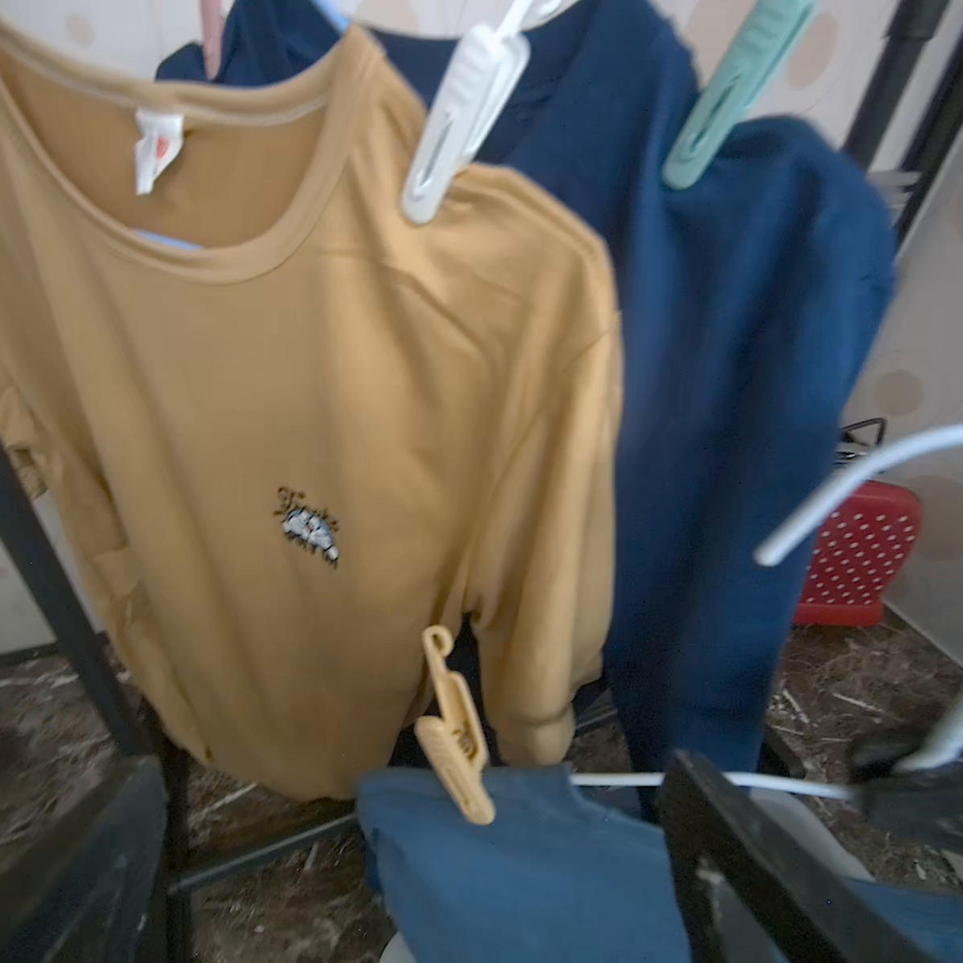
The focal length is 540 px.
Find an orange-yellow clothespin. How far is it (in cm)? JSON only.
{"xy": [453, 740], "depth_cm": 20.6}
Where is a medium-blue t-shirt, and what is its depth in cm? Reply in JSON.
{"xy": [752, 258], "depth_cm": 19.0}
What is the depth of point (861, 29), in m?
0.552
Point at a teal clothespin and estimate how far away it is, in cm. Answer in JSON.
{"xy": [768, 34], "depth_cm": 16.6}
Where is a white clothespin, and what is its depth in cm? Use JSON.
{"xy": [490, 58], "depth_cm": 15.1}
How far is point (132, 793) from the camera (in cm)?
8.5
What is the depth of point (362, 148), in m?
0.188
